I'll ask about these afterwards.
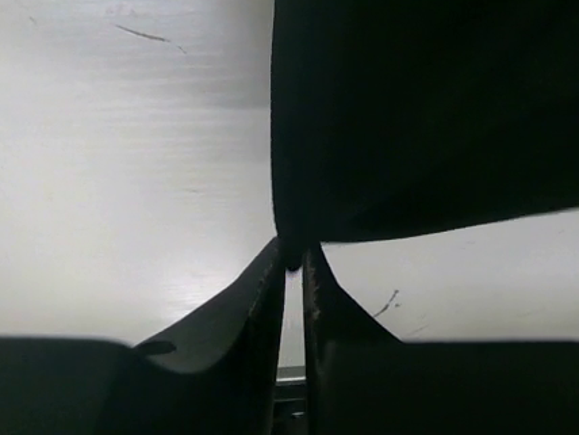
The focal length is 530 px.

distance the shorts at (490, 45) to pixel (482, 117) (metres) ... 0.028
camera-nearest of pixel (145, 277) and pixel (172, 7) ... pixel (172, 7)
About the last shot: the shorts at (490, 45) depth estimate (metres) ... 0.154
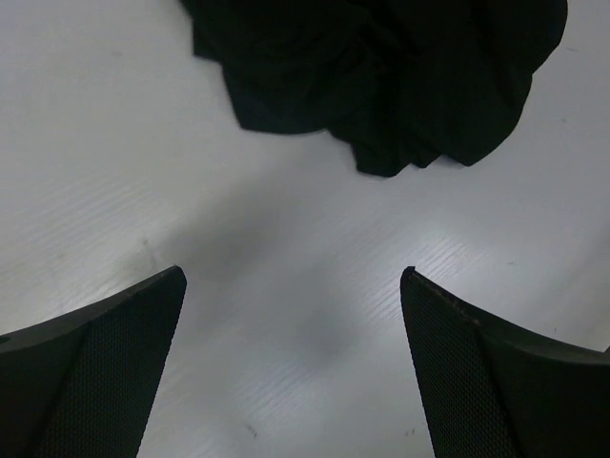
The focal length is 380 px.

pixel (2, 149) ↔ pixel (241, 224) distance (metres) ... 0.143
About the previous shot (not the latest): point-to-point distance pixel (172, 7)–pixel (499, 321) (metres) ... 0.257
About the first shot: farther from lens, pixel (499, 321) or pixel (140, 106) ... pixel (499, 321)
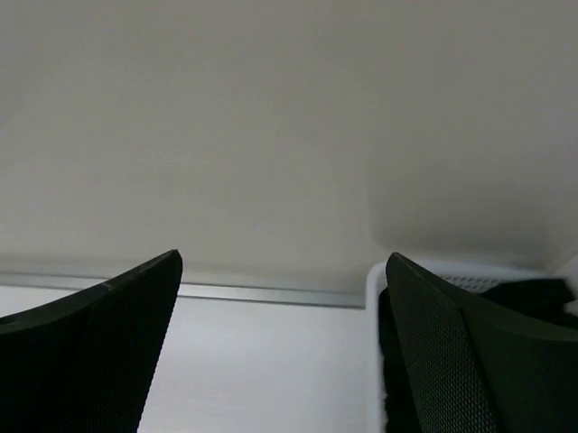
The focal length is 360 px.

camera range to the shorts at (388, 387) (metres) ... 0.448
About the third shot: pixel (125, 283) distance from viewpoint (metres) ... 0.105
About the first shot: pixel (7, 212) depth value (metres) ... 0.212
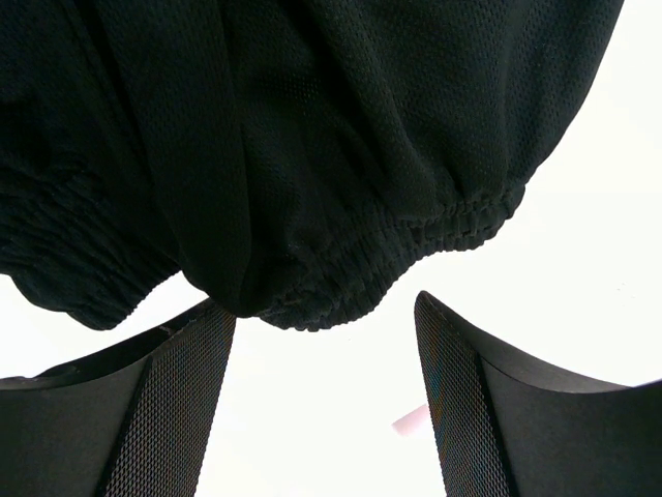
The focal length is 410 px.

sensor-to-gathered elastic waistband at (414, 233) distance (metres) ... 0.137
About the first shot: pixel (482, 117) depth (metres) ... 0.175
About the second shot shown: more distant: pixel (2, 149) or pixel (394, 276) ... pixel (394, 276)
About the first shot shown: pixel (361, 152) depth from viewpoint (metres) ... 0.185
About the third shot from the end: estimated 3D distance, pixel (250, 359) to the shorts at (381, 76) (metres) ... 0.207
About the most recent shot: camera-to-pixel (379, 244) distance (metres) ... 0.130
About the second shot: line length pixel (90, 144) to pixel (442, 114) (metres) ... 0.228
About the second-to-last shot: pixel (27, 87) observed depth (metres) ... 0.323
